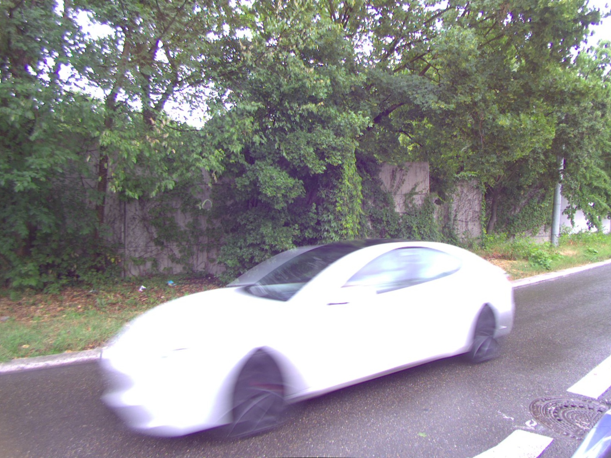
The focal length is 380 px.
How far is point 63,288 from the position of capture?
7486 millimetres

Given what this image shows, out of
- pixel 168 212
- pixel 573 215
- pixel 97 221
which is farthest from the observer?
pixel 573 215

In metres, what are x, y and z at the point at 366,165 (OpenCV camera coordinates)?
(1.79, -1.79, 11.05)

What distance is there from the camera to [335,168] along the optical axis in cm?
806

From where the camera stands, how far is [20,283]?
21.9 ft

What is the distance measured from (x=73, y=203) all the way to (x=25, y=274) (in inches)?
56.9

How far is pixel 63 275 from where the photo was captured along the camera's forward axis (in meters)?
7.95

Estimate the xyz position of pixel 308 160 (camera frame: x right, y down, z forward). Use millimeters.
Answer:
(65, -1215, 6920)

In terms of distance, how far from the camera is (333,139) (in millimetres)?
7135

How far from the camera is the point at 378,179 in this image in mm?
11696

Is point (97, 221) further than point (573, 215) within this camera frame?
No

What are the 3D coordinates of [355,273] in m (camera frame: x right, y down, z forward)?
(0.63, 0.55, 4.79)

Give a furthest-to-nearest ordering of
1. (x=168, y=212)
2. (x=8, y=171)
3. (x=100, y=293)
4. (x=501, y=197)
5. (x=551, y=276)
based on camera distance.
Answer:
(x=501, y=197), (x=551, y=276), (x=168, y=212), (x=100, y=293), (x=8, y=171)

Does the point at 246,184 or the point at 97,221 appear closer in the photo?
the point at 246,184

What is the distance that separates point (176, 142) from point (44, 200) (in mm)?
3412

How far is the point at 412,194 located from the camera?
1190 cm

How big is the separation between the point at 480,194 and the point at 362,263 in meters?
16.9

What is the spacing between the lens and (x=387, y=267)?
4.30 meters

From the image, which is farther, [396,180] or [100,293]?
[396,180]

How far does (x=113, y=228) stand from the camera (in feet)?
28.6

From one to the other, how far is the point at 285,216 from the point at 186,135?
243 centimetres

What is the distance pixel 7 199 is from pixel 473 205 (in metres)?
14.9

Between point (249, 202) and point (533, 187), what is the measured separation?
14329mm
